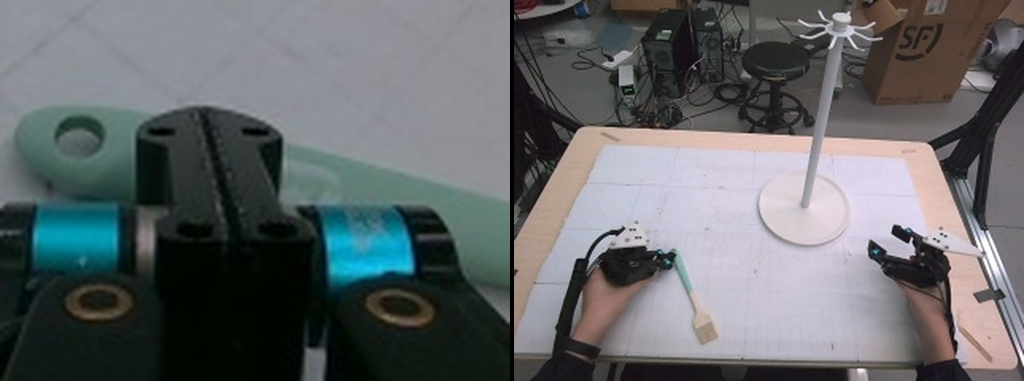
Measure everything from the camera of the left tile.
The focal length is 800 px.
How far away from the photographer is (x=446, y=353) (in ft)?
0.222

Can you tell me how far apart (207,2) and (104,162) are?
46 mm

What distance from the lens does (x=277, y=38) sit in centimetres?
13.1

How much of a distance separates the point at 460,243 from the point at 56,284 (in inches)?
2.11

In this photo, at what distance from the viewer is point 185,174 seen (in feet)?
0.274

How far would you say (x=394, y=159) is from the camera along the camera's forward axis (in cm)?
12.4

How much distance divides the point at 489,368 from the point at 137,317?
1.09 inches

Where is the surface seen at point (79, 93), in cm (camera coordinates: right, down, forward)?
(-2.7, -1.5, 11.7)

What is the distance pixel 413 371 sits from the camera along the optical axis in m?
0.065

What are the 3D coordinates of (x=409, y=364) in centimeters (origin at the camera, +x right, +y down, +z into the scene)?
(1.2, 1.4, 6.6)

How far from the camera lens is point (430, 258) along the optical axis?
0.082 m

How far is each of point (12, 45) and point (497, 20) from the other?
8.2 centimetres

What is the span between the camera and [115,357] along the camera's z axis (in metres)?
0.061

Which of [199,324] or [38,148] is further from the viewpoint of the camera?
[38,148]

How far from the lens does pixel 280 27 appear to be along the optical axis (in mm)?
132

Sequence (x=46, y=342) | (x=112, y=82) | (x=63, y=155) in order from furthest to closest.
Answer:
(x=112, y=82) → (x=63, y=155) → (x=46, y=342)

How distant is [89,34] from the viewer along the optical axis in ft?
0.403

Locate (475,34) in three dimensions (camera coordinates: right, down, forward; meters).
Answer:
(0.036, -0.026, 0.140)

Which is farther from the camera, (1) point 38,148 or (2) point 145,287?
(1) point 38,148

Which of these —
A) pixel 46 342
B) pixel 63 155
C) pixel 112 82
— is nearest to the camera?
pixel 46 342

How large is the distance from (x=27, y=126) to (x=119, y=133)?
1.6 cm

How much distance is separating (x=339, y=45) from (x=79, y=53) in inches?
1.67
